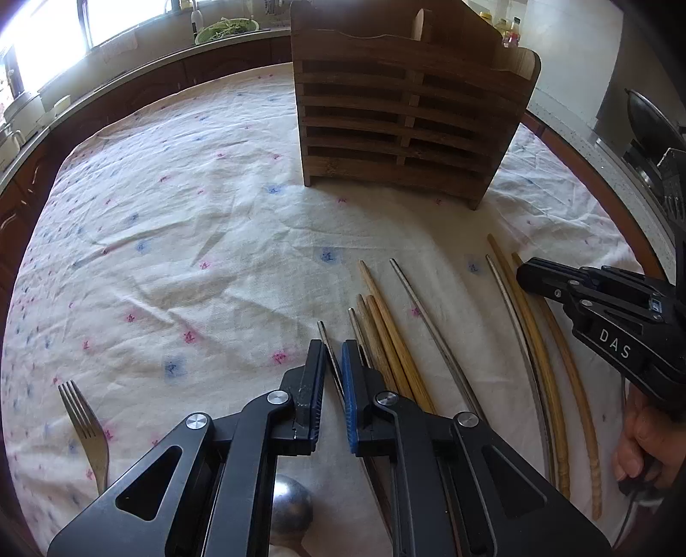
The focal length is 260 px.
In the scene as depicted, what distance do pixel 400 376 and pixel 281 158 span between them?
193mm

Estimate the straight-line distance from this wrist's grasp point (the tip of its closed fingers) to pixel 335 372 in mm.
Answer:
13

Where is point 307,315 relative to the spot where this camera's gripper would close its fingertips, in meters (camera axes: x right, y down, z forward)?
(-0.011, -0.017, 0.006)

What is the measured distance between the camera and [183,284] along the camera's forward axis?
143 millimetres

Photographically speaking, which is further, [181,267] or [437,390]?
[181,267]

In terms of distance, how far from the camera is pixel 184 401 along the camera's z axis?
4.29 inches

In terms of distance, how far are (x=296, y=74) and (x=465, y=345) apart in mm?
181

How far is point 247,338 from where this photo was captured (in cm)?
12.8

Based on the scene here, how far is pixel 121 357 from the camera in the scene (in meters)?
0.116

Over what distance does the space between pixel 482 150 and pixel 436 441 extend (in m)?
0.173

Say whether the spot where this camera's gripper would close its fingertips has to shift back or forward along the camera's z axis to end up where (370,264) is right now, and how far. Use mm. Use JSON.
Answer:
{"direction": "forward", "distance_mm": 24}

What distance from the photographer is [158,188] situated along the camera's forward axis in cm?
19.2

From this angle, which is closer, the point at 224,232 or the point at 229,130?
the point at 224,232

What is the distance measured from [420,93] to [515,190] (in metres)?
0.158

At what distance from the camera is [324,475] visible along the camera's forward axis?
0.313 ft

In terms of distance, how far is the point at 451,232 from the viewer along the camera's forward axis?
171mm

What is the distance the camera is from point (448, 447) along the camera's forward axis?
6.1 cm

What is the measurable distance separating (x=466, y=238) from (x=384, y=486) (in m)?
0.163

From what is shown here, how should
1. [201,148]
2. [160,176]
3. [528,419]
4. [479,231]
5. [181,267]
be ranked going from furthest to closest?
[201,148] > [160,176] > [479,231] > [181,267] > [528,419]

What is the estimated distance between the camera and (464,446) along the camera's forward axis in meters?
0.054

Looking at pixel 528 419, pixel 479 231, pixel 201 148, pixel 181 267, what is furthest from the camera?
pixel 201 148

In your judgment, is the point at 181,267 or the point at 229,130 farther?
the point at 229,130

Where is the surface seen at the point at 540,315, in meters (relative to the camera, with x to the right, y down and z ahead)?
(0.144, 0.023, 0.138)

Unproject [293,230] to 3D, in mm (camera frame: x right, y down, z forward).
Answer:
(-23, -32, 166)

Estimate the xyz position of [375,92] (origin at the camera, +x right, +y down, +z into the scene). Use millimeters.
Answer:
(26, -110, 124)

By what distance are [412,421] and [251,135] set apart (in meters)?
0.273

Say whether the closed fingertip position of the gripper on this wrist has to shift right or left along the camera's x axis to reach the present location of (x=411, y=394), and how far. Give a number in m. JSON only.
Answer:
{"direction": "right", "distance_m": 0.040}
